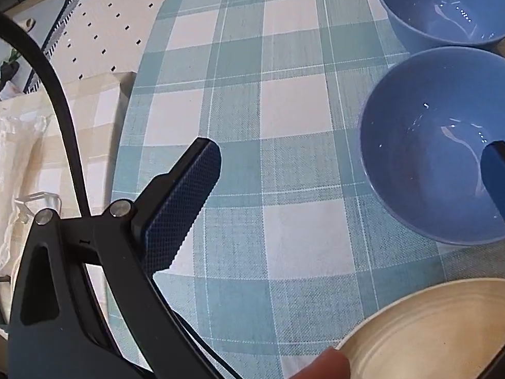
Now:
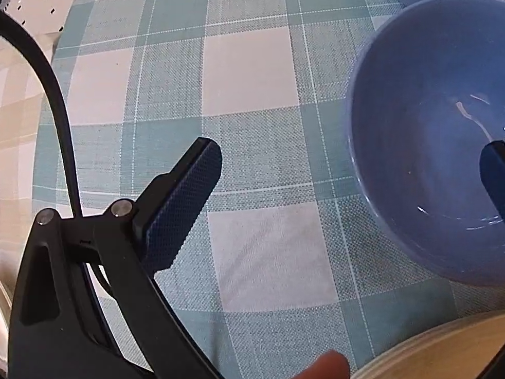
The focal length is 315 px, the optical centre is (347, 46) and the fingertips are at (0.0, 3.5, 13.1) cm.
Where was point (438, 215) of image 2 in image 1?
[434, 208]
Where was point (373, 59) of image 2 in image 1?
[377, 97]
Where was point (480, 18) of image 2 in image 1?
[458, 64]
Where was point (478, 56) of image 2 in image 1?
[460, 92]
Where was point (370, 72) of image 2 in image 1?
[376, 106]
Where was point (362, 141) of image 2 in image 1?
[370, 156]
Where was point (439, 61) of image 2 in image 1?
[430, 97]
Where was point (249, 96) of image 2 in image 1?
[296, 125]
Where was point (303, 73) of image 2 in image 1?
[335, 108]
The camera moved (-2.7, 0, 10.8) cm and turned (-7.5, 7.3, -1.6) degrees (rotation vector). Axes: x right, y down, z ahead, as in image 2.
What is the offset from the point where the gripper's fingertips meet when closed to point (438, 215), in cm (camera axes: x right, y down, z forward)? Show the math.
Same point in image 1: (434, 208)
Lens distortion: large, but it mostly cancels out here
With the camera's turn undone = (434, 208) rotated by (7.5, -7.3, 1.6) degrees = (385, 157)
Parallax in y = 157 - 215 = -58 px
Pixels from centre = 157 - 46 = 111 px
Depth = (focal length * move down - pixels from centre * move ahead) / parallax = (315 * 0 - 111 * 10.8) / (-58) = (0 - 1198.8) / (-58) = -1198.8 / (-58) = 20.7 cm
Right of the camera ~ 7.0 cm
Down from the camera ~ 12.8 cm
Offset = (right, down, depth) - fingertips = (7.0, 12.8, 20.7) - (0.0, 3.5, 13.1) = (7.0, 9.3, 7.6) cm
Would closing now pinch that exact spot? no
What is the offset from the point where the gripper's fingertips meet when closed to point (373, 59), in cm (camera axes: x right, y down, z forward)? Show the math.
Same point in image 1: (377, 97)
Lens distortion: small
With the camera's turn undone = (377, 97) rotated by (7.5, -7.3, 1.6) degrees = (336, 55)
Parallax in x = 336 - 373 = -37 px
Pixels from centre = 336 - 347 = -11 px
Depth = (focal length * move right - pixels from centre * move ahead) / parallax = (315 * (-2.7) - (-11) * 10.8) / (-37) = (-850.5 - (-118.8)) / (-37) = -731.7 / (-37) = 19.8 cm
Right of the camera = (x - centre x) * depth / focal length = (373 - 347) * 19.8 / 315 = 1.6 cm
Down from the camera = (y - centre y) * depth / focal length = (59 - 46) * 19.8 / 315 = 0.8 cm
Offset = (right, down, depth) - fingertips = (1.6, 0.8, 19.8) - (0.0, 3.5, 13.1) = (1.6, -2.7, 6.7) cm
Would closing now pinch that exact spot? no
